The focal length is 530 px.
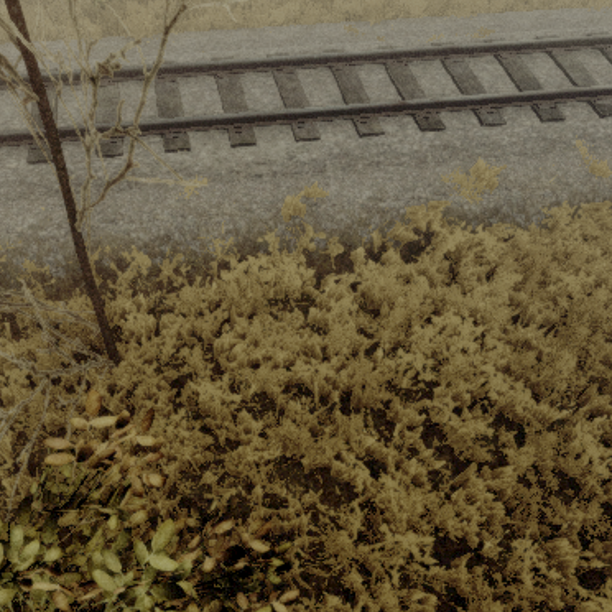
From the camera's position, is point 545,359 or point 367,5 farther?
point 367,5

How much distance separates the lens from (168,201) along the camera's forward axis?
26.1 ft

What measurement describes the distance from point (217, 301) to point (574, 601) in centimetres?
547

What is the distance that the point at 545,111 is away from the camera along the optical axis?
33.1 feet

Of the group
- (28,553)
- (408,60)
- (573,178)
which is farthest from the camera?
(408,60)

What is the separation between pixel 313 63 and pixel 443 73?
234cm

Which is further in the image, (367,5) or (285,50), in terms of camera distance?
(367,5)

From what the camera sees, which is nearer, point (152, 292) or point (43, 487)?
point (43, 487)

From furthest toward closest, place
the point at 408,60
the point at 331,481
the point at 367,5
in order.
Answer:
the point at 367,5 > the point at 408,60 > the point at 331,481

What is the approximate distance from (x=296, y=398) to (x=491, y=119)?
625 cm

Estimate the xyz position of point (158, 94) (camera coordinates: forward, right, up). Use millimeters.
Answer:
(9261, -2537, 3477)

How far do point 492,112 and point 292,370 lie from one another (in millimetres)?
5839

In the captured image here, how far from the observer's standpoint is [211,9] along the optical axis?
39.3ft

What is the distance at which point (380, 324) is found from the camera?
23.7 ft

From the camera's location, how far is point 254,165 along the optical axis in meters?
8.56

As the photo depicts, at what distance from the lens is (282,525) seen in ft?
17.7

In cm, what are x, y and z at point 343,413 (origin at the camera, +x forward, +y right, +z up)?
(669, 44, -140)

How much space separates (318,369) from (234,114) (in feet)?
15.1

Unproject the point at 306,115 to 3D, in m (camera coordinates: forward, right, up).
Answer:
(9.17, -0.07, 2.96)

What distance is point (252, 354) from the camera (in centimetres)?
670

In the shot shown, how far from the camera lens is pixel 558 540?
5807 mm

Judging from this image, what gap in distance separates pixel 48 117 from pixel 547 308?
702 centimetres

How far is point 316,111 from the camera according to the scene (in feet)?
29.9
